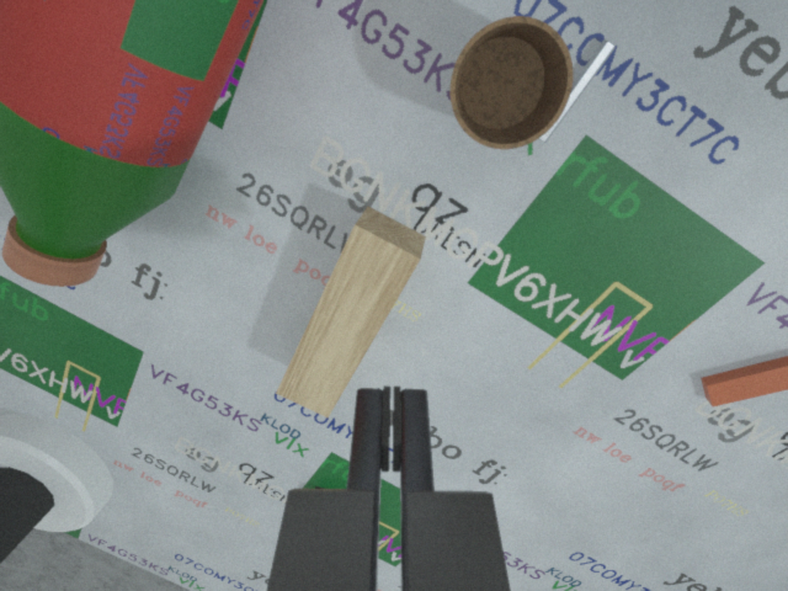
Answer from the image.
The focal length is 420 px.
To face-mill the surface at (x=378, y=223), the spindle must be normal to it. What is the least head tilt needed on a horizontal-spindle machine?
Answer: Around 0 deg
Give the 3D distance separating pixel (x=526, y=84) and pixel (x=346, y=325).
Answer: Around 10.6 cm
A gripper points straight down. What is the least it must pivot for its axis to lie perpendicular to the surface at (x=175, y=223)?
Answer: Around 0 deg
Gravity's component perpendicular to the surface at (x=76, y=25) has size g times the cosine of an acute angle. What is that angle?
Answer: Around 15 deg
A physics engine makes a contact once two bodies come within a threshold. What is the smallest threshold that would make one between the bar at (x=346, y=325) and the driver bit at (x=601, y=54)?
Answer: Around 5.4 cm
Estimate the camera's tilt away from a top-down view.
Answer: Around 29 deg
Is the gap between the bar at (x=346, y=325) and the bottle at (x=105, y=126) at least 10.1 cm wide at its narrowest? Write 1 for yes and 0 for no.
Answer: 0
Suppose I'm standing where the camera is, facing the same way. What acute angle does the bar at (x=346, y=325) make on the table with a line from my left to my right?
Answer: Around 64 deg
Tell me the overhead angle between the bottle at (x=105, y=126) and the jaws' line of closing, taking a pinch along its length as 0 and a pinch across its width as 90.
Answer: Around 54 deg
